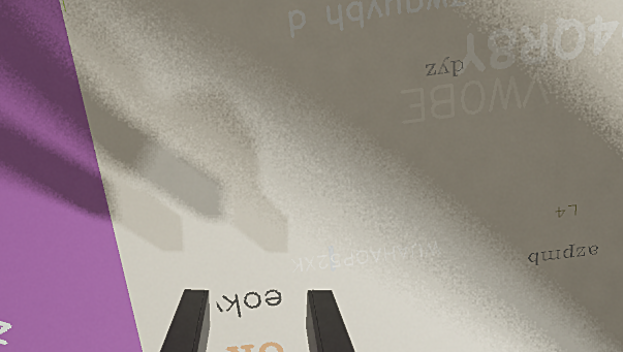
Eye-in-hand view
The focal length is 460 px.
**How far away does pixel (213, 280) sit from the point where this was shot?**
~17.6 cm

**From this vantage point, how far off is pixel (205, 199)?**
~16.7 cm

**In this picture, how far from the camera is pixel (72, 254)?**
~16.8 cm

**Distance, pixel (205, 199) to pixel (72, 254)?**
~5.6 cm

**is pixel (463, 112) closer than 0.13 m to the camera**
no

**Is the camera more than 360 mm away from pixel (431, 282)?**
no

